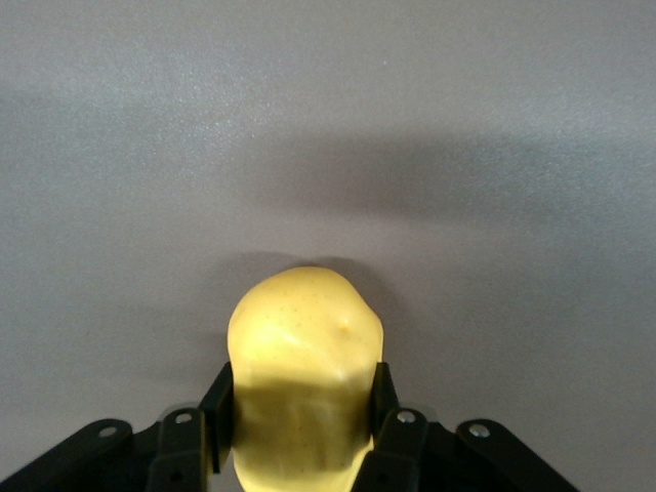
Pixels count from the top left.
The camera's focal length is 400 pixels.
For this image, is the camera closer to the potato at pixel [304, 380] or not, when compared with point [183, 174]? Write 1 for yes and 0 for no. 1
